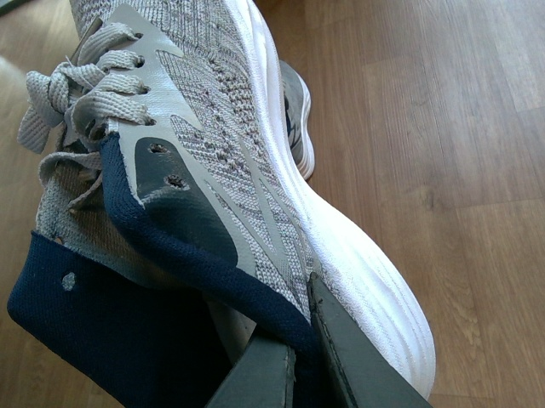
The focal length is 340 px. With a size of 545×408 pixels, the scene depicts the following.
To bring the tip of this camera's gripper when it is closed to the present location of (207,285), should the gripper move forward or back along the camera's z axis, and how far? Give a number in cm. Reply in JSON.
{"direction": "back", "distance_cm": 3.0}

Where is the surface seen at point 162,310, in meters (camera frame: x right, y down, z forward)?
(-0.034, 0.032, 0.105)

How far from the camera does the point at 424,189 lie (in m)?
0.537

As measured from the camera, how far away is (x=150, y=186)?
0.075 m

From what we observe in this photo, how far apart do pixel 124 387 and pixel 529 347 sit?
509mm

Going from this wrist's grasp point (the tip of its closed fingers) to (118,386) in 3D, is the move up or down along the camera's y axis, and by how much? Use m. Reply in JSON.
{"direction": "down", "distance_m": 0.029}

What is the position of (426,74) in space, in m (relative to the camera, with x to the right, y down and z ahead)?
(0.276, -0.241, 0.604)

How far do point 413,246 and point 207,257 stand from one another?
1.648 feet

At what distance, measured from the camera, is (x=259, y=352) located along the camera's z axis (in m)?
0.066

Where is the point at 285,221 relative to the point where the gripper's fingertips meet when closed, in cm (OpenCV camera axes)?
(-0.4, -1.8, 0.1)

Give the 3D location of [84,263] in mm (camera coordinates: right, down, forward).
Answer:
(-56, 16, 100)

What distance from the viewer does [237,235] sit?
0.081 metres

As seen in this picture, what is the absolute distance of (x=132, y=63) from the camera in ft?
0.370

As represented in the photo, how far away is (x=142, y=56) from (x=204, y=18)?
0.132ft

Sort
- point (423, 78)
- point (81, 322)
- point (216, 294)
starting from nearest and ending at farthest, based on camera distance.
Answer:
point (216, 294) → point (81, 322) → point (423, 78)

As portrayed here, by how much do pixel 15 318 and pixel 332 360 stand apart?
0.283ft

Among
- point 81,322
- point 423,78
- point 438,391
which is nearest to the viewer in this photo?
point 81,322

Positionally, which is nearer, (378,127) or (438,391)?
(438,391)

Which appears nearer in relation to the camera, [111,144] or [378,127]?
[111,144]

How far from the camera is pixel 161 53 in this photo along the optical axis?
121 millimetres

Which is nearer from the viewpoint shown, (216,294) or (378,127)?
(216,294)

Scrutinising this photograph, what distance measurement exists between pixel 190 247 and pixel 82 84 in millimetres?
77

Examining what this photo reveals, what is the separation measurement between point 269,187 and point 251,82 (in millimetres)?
60

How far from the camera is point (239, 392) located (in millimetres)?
58

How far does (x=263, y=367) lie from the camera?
2.48 inches

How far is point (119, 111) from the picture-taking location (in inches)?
3.62

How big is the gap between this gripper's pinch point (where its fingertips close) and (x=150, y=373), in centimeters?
5.2
